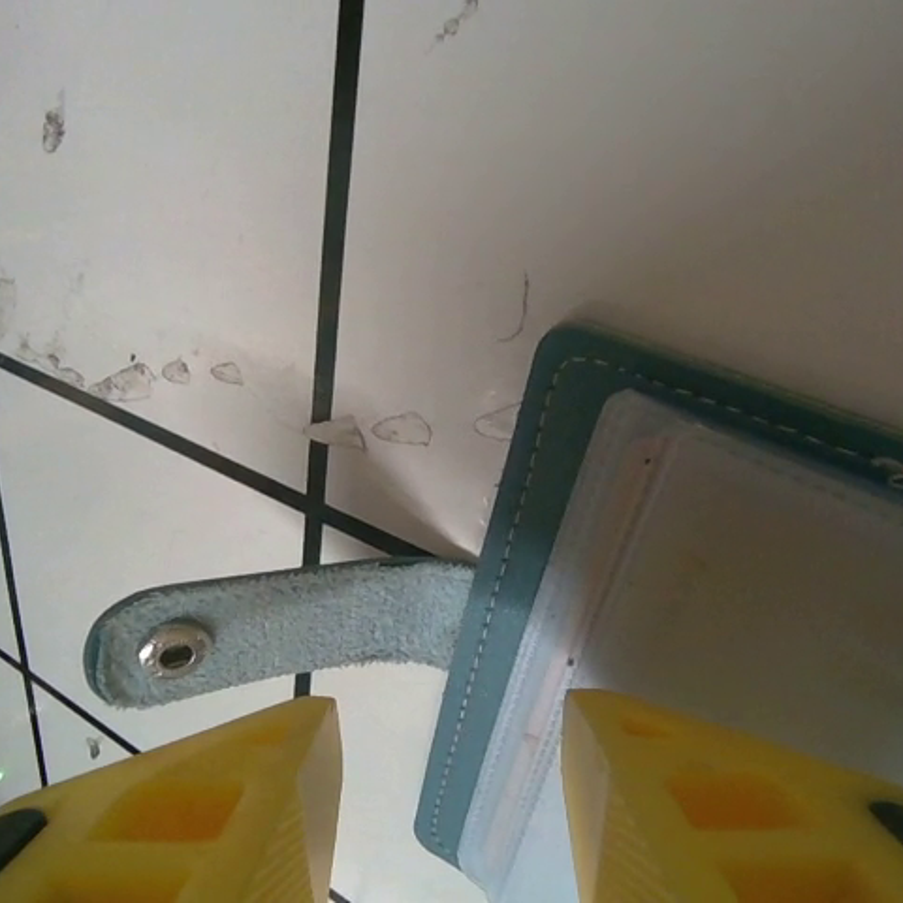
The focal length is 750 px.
How far to the left or right of where the gripper is pointing is the slate-blue card holder @ (555, 493)?
Answer:
14 millimeters right
How far to the left or right of where the gripper is pointing is the white credit card @ (813, 586)?
Answer:
40 millimeters right
How far is the white credit card @ (813, 586) from where the picture was taken?
Answer:
82 millimeters
How far ahead along the tool axis is the slate-blue card holder @ (555, 493) from the TCP?
Answer:
17 millimeters
